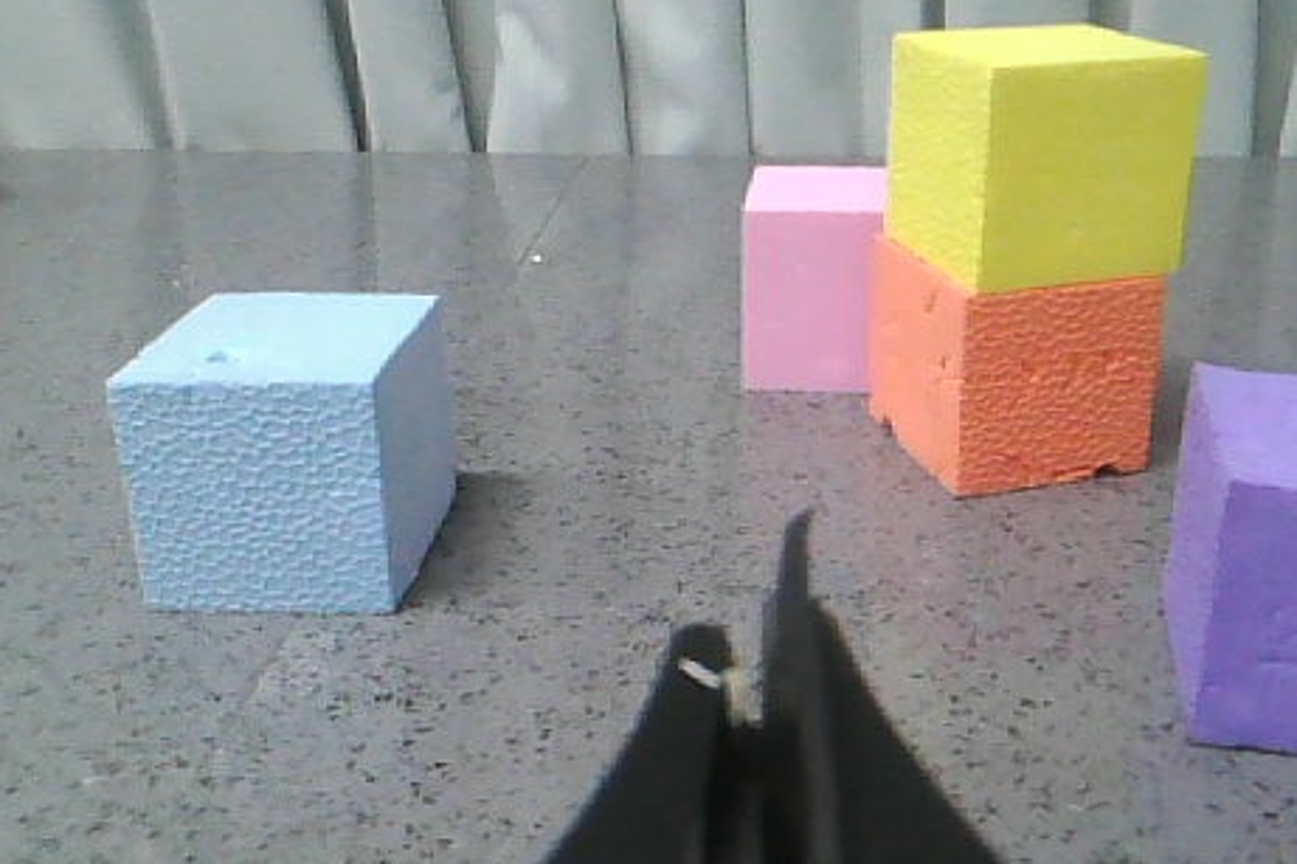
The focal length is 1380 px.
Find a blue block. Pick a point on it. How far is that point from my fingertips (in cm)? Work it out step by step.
Where the fingertips would meet: at (766, 724), depth ≈ 11.7 cm
Blue block: at (285, 440), depth ≈ 31.3 cm
Forward = object depth − fingertip depth = 31.3 − 11.7 = 19.6 cm
Right of the fingertips ≈ -10.3 cm
Down from the fingertips ≈ -1.0 cm
Total distance = √(forward² + right² + down²) = √(19.6² + (-10.3)² + (-1.0)²) = 22.2 cm
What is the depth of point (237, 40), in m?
0.76
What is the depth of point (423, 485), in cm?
35.1
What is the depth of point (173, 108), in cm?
77.6
